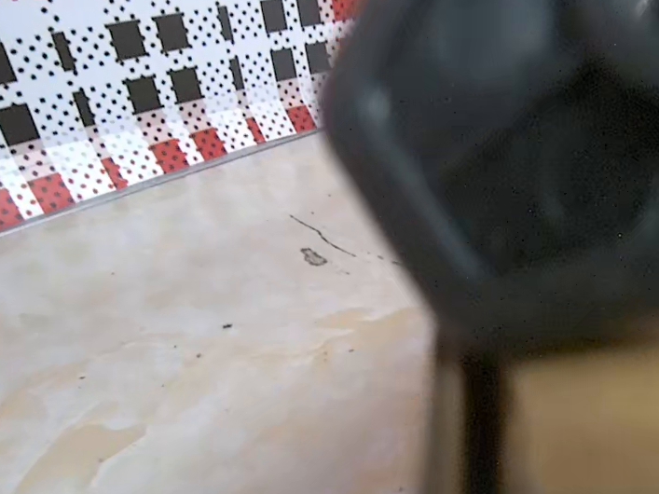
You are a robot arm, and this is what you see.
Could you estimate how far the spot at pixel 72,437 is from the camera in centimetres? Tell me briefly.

Somewhere near 27.0 cm.

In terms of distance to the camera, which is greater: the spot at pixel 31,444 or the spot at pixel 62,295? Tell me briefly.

It's the spot at pixel 62,295.

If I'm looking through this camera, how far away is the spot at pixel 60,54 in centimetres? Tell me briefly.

49.2 cm or so.

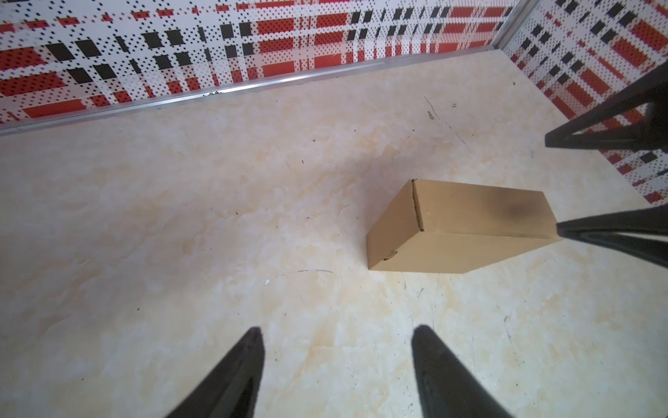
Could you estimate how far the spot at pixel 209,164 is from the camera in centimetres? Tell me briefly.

Somewhere near 36.0 cm.

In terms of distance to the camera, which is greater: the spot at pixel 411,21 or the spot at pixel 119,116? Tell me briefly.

It's the spot at pixel 411,21.

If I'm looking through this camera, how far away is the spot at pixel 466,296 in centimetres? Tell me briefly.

34.6 cm or so.

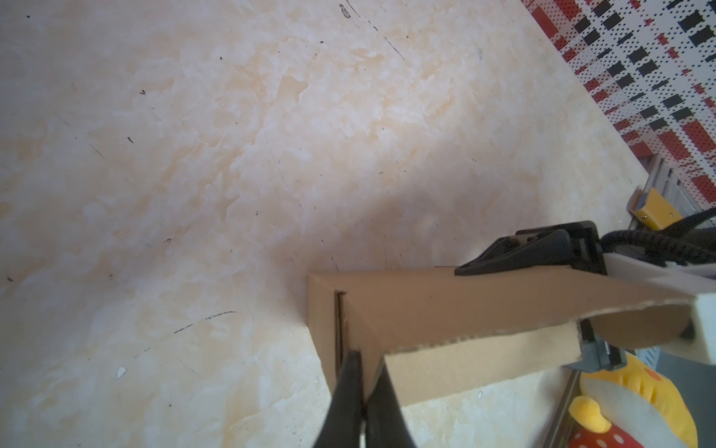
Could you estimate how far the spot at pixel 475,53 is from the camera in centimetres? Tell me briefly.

Somewhere near 41.8 cm.

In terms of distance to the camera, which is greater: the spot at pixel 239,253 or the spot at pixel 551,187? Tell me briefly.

It's the spot at pixel 551,187.

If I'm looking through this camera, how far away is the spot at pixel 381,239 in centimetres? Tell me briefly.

29.3 cm or so.

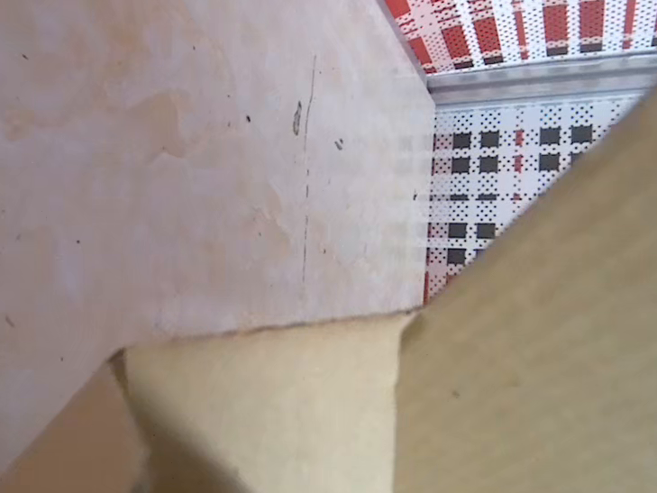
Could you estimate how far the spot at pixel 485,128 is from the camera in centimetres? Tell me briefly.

Somewhere near 80.1 cm.

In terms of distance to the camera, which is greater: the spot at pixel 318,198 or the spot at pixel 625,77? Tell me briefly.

It's the spot at pixel 625,77.

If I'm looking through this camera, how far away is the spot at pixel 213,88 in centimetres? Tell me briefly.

30.3 cm or so.

